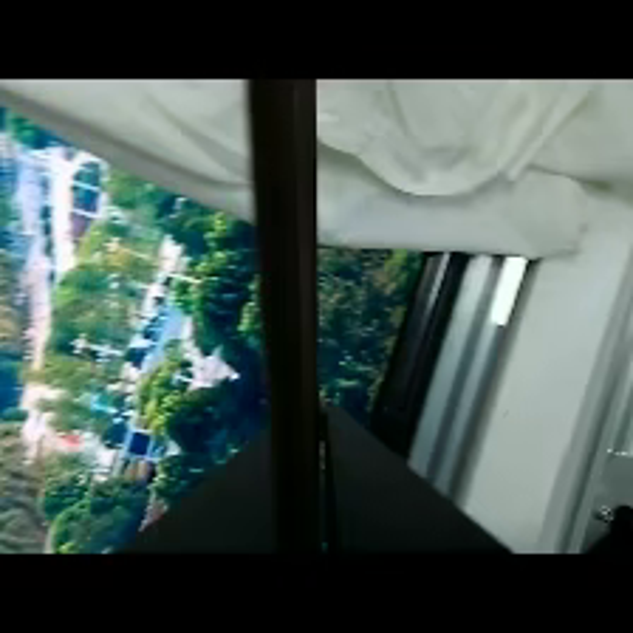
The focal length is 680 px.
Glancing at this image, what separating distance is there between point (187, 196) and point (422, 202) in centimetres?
13.7

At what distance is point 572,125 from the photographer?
407 mm

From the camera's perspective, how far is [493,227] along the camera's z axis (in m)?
0.41

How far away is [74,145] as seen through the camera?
1.208 feet

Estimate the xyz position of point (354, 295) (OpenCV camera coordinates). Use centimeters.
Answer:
(3.7, -2.0, 42.1)

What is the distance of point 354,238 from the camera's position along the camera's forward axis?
0.40 metres

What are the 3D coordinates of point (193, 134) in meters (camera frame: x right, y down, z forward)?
(-0.054, -0.102, 0.358)

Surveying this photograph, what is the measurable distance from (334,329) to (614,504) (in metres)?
0.22

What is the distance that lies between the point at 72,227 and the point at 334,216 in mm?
150

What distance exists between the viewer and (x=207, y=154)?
1.188 feet

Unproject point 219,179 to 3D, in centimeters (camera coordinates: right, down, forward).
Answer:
(-4.2, -8.1, 37.0)

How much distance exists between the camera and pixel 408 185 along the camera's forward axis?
0.40 meters

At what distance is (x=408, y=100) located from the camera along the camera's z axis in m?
0.39

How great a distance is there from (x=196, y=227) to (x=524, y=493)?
267mm

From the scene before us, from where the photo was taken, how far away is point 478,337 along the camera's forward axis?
0.43 meters

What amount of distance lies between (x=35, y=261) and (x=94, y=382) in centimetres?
7.6

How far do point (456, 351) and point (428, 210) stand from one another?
9.1 centimetres

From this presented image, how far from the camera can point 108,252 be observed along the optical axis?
0.39 metres
